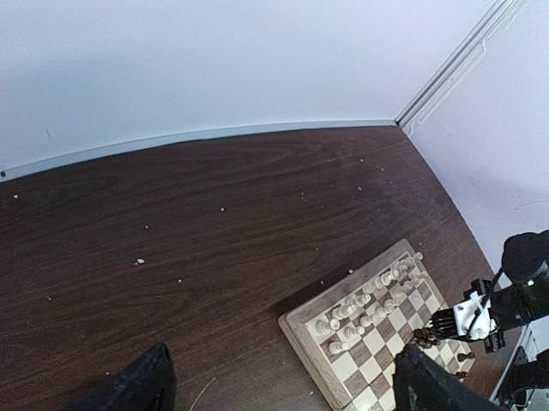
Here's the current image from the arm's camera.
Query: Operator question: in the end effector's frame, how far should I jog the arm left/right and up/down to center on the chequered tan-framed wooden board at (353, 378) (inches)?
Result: 3.5 in right; 9.5 in down
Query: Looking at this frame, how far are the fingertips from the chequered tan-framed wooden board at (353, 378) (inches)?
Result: 11.6 in
